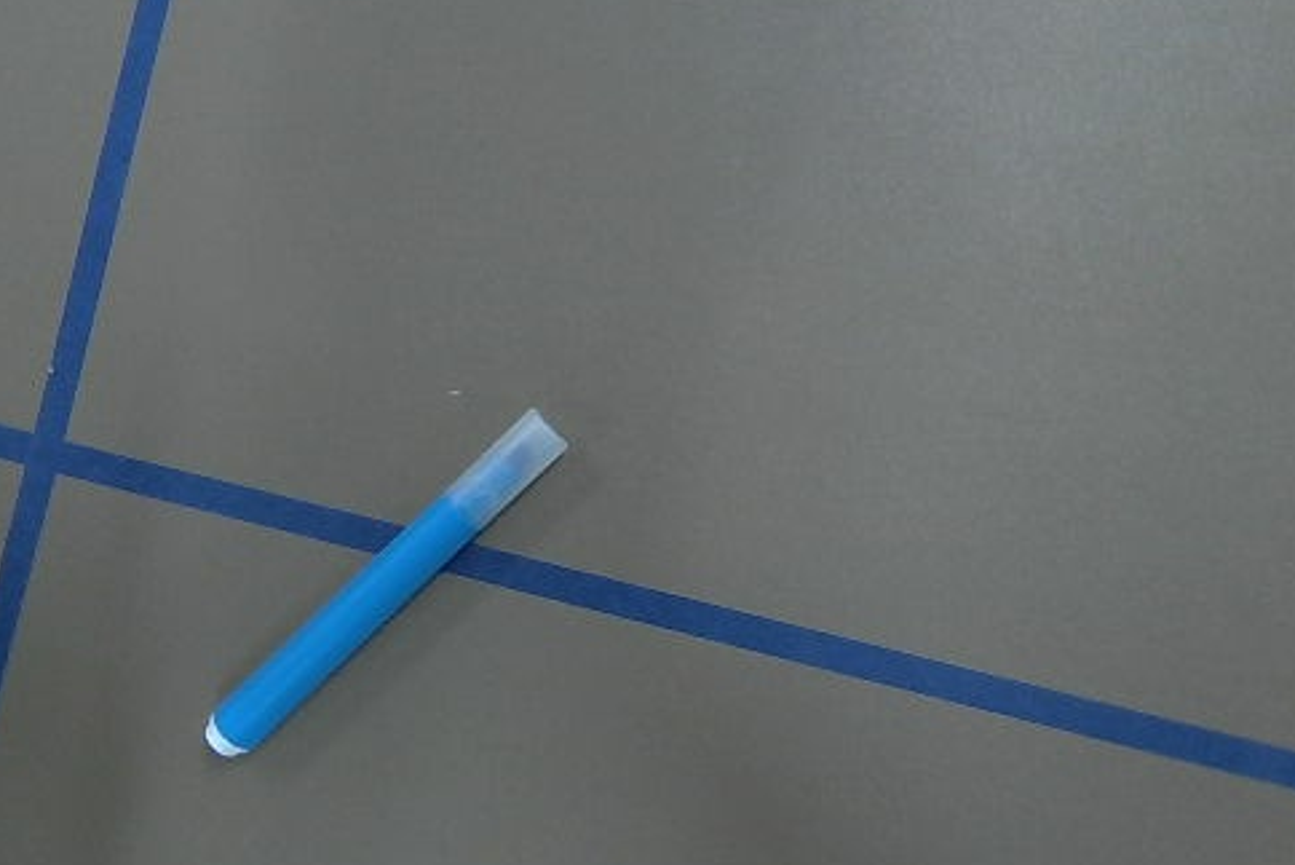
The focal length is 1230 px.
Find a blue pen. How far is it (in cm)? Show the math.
Location: (528, 445)
Edges: (213, 749), (549, 427)
Size in pixels = √((549 − 213)² + (749 − 427)²) = 465 px
Physical size ≈ 13.2 cm
Distance from the camera = focal length × physical size ÷ size in pixels = 1230 × 13.2 ÷ 465 = 34.9 cm
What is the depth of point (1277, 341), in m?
0.340
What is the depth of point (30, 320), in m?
0.377
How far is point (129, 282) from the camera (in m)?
0.375
